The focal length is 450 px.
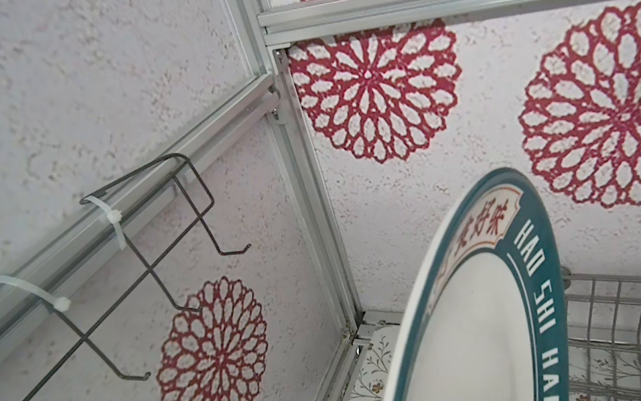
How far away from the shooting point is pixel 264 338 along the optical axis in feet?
1.865

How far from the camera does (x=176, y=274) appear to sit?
0.453 m

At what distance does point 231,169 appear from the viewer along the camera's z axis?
20.72 inches

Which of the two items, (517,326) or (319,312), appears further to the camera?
(319,312)

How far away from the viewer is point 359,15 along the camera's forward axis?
1.568ft

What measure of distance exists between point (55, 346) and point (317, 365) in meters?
0.398

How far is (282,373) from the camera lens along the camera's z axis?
597 millimetres

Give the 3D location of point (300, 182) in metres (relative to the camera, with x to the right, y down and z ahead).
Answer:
(-0.024, -0.019, 0.627)

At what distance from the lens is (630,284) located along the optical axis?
521 millimetres

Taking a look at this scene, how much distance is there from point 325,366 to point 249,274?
0.237 meters

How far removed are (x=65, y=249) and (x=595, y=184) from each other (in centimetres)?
51.5

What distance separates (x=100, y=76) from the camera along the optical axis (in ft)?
1.303

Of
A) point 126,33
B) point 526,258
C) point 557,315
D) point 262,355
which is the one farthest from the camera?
point 262,355

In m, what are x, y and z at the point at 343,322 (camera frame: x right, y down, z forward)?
(0.039, 0.195, 0.738)

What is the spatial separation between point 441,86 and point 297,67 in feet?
0.574

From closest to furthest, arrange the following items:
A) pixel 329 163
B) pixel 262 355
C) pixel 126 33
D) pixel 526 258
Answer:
pixel 526 258 < pixel 126 33 < pixel 262 355 < pixel 329 163

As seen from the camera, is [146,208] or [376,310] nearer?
[146,208]

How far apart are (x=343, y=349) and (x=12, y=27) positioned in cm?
55.1

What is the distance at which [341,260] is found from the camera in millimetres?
699

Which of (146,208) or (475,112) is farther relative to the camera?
(475,112)

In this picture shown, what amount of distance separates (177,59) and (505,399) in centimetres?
41.3

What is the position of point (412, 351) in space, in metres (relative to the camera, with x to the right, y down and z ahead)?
(0.019, 0.030, 0.091)

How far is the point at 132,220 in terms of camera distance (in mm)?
375
